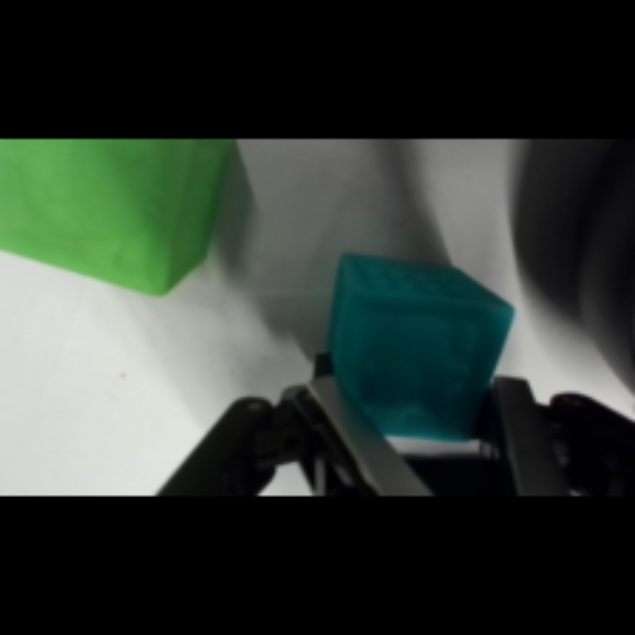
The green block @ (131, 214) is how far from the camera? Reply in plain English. 10.4 centimeters or so.
